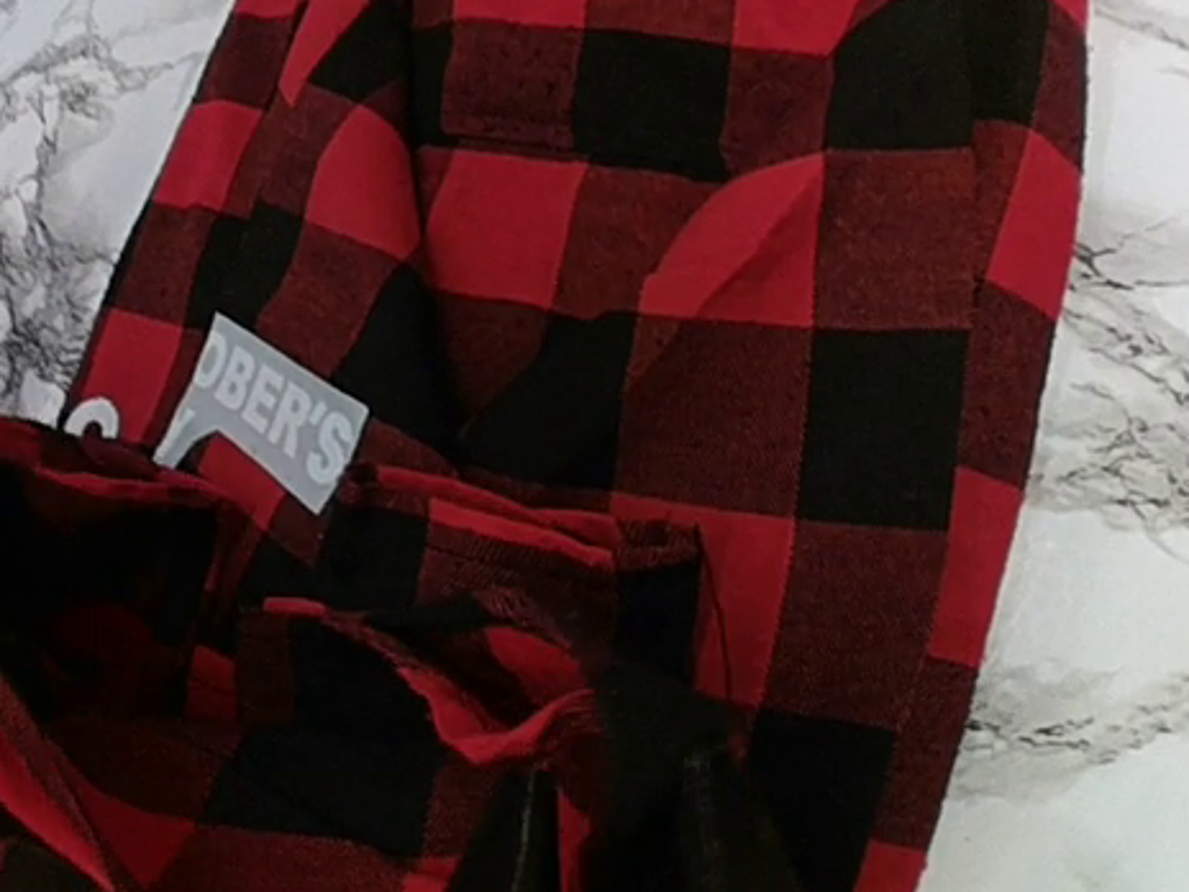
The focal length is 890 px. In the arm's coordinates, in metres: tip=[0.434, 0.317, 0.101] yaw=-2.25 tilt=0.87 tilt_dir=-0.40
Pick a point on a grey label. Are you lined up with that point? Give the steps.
Grey label: pixel (254, 398)
Going straight down, the gripper lands at: (720, 747)
Offset right in the image ≈ -0.112 m
Offset up in the image ≈ 0.083 m
Image right, in the arm's axes = (cos(yaw), sin(yaw)) = (cos(-2.25), sin(-2.25)) = (-0.628, -0.778)
Image up, in the arm's axes = (-sin(yaw), cos(yaw)) = (0.778, -0.628)
Move = offset right × image right + offset up × image up = -0.112 × (-0.628, -0.778) + 0.083 × (0.778, -0.628) = (0.135, 0.035) m
Goal = tip + move = (0.434, 0.317) + (0.135, 0.035) = (0.569, 0.352) m
Distance to move = √(0.135² + 0.035²) = 0.139 m
Lined up (within 0.02 m)? 0.139 ≥ 0.02, so no
